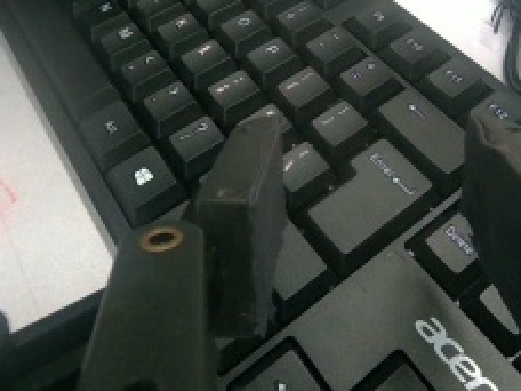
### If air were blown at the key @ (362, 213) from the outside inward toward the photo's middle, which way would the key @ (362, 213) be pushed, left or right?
left

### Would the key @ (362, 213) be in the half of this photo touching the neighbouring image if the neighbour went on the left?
no

